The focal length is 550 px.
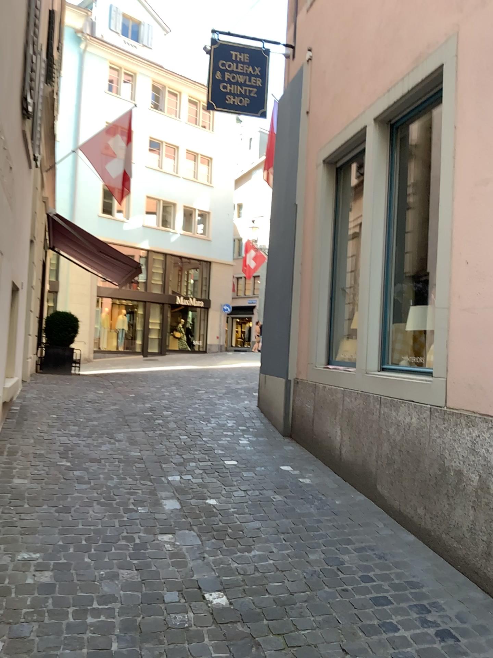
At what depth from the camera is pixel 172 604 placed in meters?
2.51

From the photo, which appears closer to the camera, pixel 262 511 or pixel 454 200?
pixel 454 200

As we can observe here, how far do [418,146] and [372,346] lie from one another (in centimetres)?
167

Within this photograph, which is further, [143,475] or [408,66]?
[143,475]

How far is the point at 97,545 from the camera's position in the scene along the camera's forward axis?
2.98 meters

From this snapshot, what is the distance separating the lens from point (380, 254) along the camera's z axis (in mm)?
4352

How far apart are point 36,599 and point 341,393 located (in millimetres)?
2885

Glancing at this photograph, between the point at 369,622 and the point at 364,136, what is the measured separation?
11.9 ft

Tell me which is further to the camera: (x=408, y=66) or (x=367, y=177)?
(x=367, y=177)

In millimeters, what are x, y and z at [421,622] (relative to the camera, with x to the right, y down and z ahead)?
(787, 1336, 2488)

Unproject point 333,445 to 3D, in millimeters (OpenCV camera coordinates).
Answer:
(737, 1003, 4688)

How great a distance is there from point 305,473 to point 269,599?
6.31 feet

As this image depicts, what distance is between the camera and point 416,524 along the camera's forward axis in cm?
340

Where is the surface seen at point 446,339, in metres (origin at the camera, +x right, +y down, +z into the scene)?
(1.19, 0.07, 3.28)

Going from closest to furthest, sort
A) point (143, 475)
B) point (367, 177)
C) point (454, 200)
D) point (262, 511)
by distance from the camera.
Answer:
point (454, 200) → point (262, 511) → point (143, 475) → point (367, 177)

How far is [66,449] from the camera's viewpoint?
455 cm

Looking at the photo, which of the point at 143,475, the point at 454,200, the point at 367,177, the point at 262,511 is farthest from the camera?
the point at 367,177

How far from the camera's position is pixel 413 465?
352 cm

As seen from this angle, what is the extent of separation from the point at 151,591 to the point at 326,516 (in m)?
1.42

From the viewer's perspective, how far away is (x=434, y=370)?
137 inches

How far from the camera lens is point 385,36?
14.1ft

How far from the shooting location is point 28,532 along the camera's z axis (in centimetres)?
305

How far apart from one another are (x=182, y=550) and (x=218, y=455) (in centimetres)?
184
